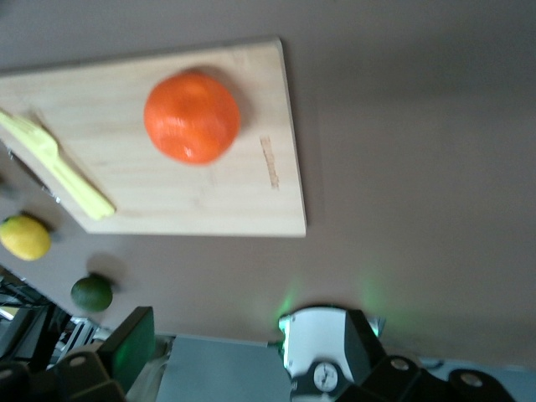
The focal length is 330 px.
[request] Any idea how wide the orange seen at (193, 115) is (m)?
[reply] 0.073
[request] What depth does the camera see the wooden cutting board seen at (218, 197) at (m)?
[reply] 0.387
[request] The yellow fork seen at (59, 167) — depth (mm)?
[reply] 370
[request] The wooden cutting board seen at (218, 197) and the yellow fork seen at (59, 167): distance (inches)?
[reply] 7.2
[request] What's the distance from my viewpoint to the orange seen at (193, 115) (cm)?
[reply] 23.9
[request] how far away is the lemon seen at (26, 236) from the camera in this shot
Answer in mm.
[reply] 486
